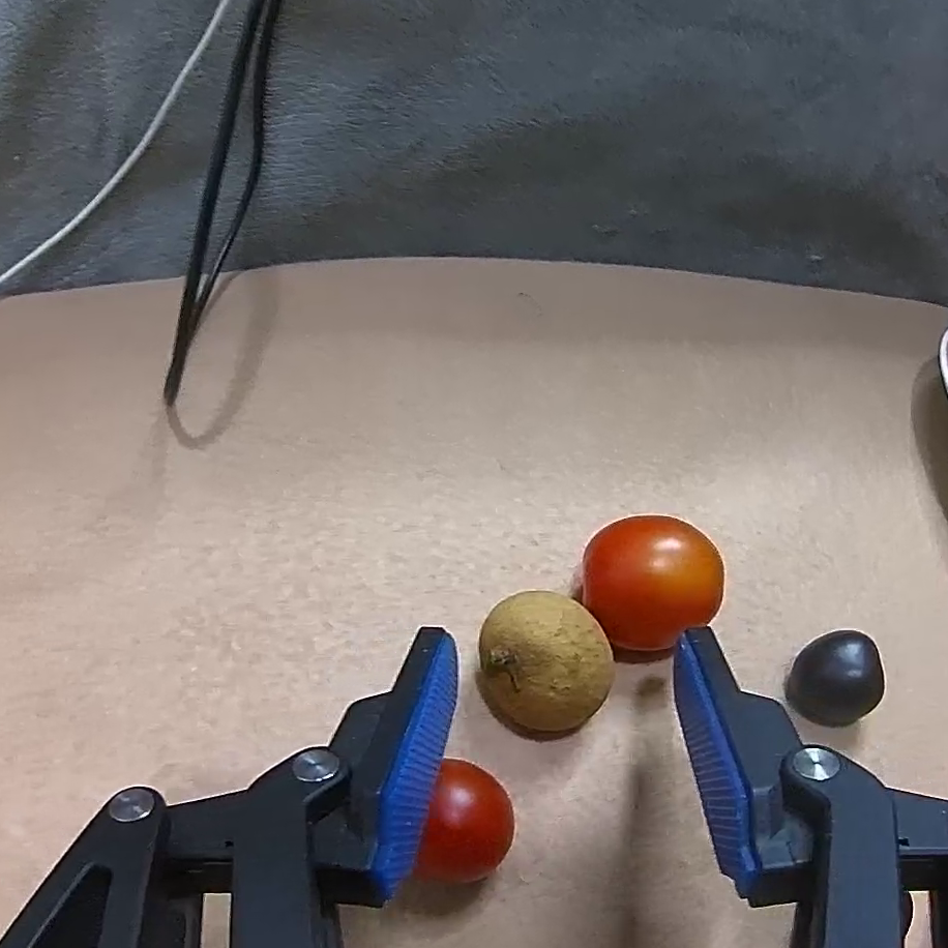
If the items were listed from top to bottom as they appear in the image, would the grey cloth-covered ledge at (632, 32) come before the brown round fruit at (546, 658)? Yes
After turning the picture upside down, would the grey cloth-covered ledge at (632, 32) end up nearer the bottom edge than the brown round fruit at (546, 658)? Yes
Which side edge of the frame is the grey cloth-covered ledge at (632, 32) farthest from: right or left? Left
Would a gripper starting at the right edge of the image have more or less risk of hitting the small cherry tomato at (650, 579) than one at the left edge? More
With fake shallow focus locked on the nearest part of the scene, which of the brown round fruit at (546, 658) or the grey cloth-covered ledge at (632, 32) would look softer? The grey cloth-covered ledge
